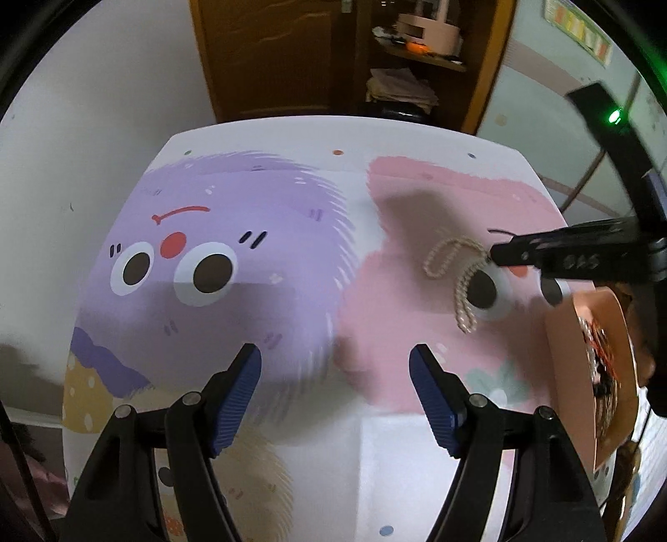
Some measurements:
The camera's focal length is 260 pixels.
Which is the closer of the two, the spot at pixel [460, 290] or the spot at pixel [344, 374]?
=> the spot at pixel [344, 374]
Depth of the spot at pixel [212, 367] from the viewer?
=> approx. 17.6 cm
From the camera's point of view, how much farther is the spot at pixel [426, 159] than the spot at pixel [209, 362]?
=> approx. 12.6 cm
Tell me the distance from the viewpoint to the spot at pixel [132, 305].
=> approx. 19.7 cm
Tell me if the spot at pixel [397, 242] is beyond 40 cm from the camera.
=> no
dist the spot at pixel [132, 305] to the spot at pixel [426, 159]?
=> approx. 39.3 cm
